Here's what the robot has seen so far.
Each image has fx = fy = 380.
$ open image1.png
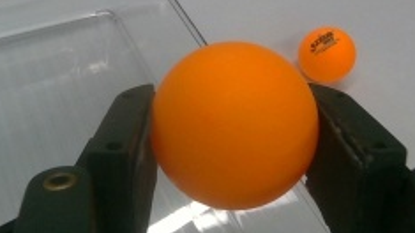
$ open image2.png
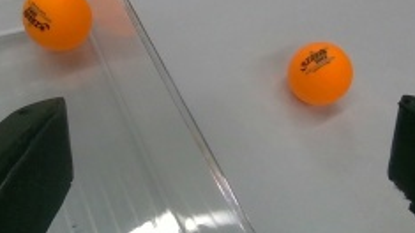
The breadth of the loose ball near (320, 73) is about 3.8 cm.
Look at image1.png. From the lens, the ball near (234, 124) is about 7.0 cm away.
